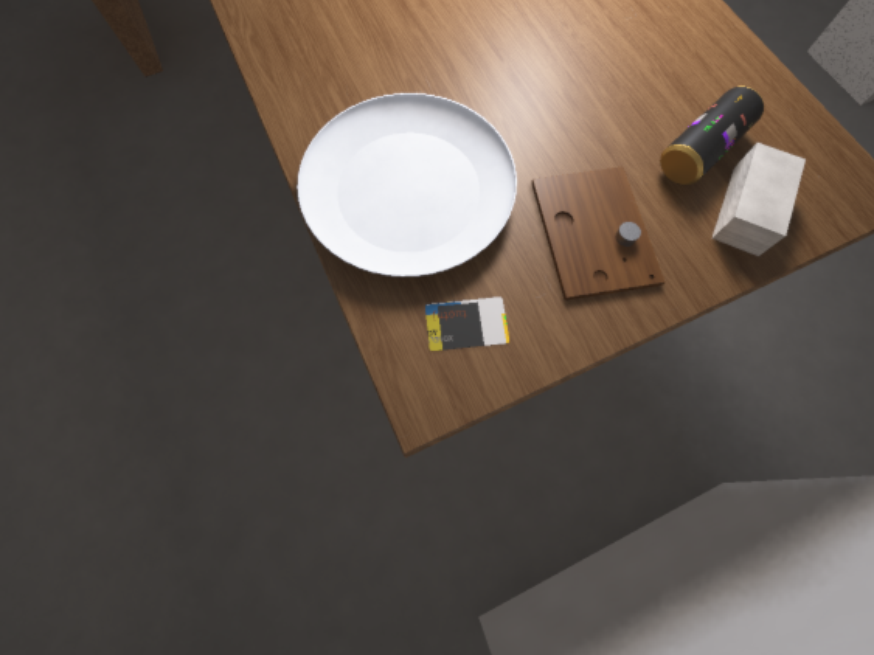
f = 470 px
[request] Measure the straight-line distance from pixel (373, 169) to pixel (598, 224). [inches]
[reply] 10.9 inches
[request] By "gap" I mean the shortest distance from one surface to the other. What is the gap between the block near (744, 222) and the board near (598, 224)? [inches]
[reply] 3.0 inches
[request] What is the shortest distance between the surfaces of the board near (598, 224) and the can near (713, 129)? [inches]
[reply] 1.7 inches
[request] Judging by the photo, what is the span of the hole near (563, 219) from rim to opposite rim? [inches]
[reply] 0.9 inches
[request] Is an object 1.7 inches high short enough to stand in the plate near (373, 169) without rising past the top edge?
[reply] no
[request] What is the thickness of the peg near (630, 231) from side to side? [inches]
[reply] 0.9 inches
